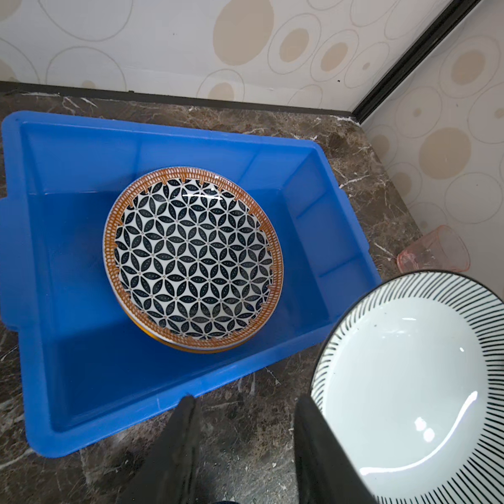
Q1. Is the strip of image to the left of the striped plate at (427, 410) narrower than the strip to its right?
A1. no

Q2. Where would you grab the striped plate at (427, 410), its right or left side, to pull it in toward the middle of the image?
A2. left

